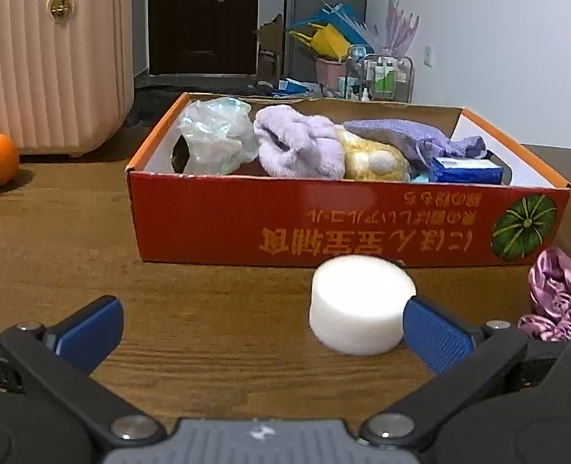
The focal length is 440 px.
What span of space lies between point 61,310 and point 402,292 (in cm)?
21.1

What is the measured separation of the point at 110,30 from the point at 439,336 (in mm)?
452

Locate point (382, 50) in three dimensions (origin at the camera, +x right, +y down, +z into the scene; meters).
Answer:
(0.582, -1.055, 2.385)

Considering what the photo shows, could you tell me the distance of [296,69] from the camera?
2.91m

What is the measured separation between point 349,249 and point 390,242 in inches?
1.18

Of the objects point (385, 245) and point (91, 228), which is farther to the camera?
point (91, 228)

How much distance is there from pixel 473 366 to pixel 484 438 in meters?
0.03

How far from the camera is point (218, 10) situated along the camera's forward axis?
423.3 centimetres

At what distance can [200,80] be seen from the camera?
438.1cm

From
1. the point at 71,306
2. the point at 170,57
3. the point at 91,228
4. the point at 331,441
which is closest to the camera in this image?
the point at 331,441

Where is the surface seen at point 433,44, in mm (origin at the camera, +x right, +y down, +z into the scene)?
(642, -784, 1678)

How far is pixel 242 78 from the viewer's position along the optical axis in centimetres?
450.4

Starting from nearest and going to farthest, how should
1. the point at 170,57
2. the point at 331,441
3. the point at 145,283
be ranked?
the point at 331,441 → the point at 145,283 → the point at 170,57

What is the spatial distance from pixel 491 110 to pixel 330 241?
4.003 ft

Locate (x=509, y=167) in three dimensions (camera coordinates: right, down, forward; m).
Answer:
(0.216, -0.058, 0.381)

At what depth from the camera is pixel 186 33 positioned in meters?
4.34

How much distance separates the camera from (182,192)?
27.7 centimetres

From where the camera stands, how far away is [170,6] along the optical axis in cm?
416.7

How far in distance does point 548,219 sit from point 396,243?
0.426 ft

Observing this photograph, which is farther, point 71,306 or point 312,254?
point 312,254

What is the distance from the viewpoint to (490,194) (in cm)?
28.6

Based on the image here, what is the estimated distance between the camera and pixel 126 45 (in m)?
0.48

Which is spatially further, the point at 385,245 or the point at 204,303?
the point at 385,245
